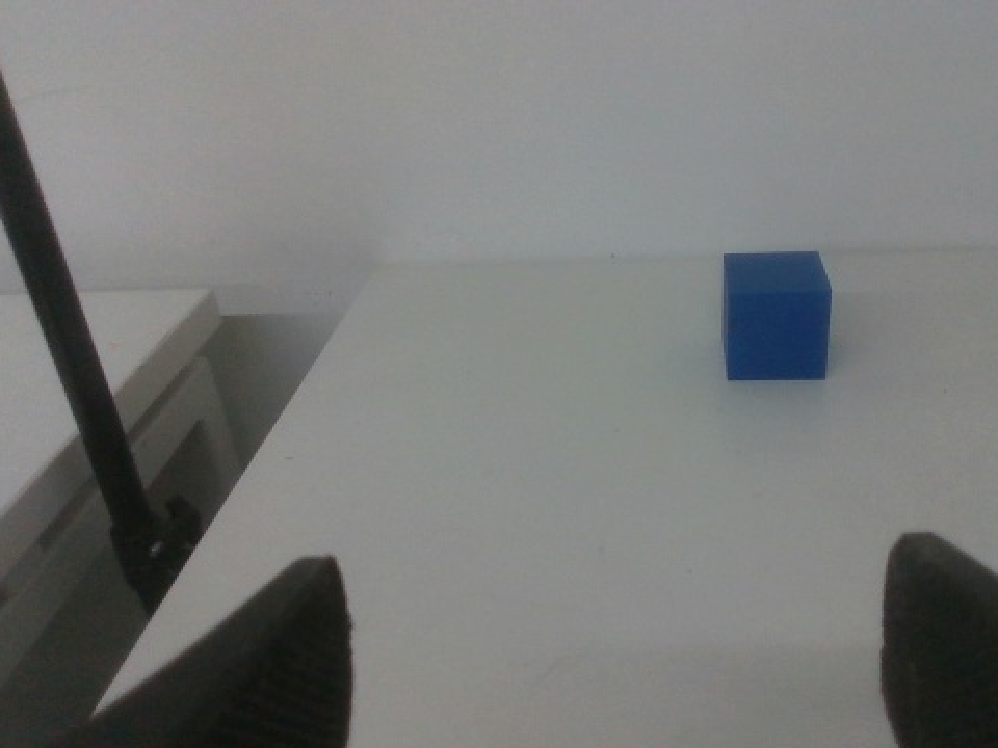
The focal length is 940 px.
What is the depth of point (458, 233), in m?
0.628
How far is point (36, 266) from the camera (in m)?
0.397
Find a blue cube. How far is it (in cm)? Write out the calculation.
Pixel: (774, 281)
Edge pixels: (777, 254), (777, 379)
Span in the image = 379 - 254 = 125 px
Actual span ≈ 6.4 cm
Distance = focal length × actual span / span in the image = 940 × 6.4 / 125 = 48.1 cm
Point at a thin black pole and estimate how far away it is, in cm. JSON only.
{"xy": [150, 543], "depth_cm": 46.9}
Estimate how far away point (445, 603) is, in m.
0.355
